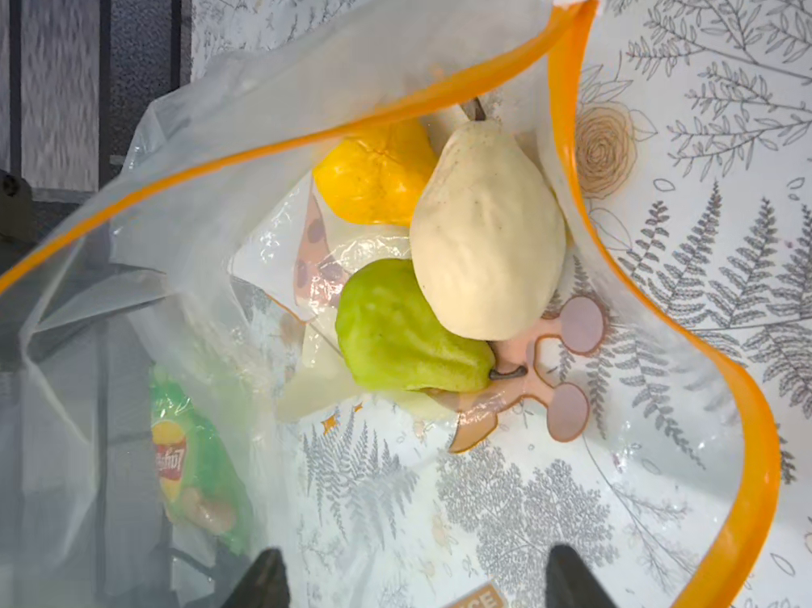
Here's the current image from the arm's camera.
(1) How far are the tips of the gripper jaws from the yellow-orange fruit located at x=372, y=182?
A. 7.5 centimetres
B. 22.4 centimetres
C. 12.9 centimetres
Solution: B
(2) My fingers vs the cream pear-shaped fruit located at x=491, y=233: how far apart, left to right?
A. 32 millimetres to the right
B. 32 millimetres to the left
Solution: A
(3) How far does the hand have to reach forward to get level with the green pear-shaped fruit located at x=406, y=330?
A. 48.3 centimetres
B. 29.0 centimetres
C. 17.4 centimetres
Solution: C
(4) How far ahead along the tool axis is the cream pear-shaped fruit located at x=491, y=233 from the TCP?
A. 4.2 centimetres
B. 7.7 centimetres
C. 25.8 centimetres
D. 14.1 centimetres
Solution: D
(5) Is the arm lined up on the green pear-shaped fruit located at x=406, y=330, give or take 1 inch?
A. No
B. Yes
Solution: A
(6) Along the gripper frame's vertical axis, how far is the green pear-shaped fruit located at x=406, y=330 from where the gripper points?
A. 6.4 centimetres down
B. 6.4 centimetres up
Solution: A
